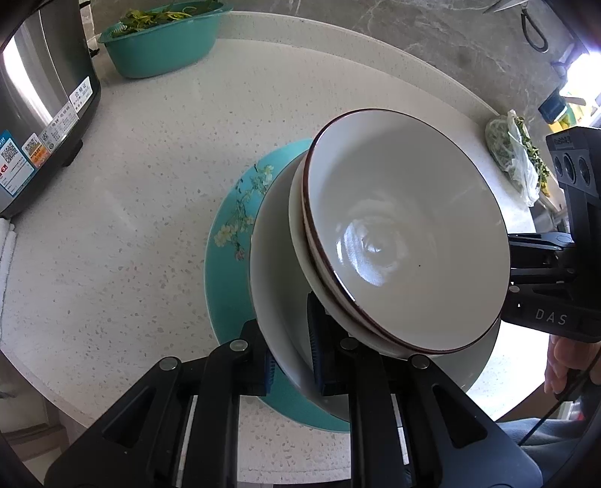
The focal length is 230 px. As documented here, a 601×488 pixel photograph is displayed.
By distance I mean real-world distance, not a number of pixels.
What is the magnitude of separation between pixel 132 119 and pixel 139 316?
18.0 centimetres

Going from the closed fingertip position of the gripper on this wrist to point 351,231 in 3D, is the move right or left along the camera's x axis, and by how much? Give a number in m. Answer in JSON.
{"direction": "right", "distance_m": 0.029}

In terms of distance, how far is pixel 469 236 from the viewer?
0.10 m

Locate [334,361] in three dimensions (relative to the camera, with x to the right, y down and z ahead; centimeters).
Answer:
(1.4, 4.1, 7.2)

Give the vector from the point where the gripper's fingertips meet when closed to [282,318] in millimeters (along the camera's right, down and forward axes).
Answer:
(-4, -6, -48)

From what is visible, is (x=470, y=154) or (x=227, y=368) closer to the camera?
(x=227, y=368)

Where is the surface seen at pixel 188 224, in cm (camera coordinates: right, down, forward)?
(-6.8, -1.1, 13.6)

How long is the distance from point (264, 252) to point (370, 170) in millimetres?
70

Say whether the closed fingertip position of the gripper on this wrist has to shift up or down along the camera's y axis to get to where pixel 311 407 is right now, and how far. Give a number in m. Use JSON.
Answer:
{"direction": "down", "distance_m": 0.047}

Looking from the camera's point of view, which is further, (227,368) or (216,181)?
(216,181)

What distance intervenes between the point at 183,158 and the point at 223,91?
0.10 metres

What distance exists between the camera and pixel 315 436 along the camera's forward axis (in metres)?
0.10

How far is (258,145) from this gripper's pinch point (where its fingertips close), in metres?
0.12

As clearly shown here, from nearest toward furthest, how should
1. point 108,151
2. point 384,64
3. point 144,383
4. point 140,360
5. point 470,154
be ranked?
point 144,383, point 140,360, point 108,151, point 470,154, point 384,64

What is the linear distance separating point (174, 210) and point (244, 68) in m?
0.20

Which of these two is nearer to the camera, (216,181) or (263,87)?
(216,181)

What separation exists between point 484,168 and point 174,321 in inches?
15.95

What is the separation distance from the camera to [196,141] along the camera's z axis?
0.520 feet

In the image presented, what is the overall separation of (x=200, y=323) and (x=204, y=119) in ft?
0.53

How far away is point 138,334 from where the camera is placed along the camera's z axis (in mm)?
105

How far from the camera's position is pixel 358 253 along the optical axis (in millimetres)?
116

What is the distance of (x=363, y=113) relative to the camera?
0.09 metres

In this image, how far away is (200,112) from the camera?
0.559 feet

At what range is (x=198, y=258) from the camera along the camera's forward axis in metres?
0.13

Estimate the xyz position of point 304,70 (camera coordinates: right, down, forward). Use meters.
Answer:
(0.013, -0.210, 0.227)

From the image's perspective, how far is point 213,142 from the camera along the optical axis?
0.16 metres

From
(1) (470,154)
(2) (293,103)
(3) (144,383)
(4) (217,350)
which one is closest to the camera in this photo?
(3) (144,383)
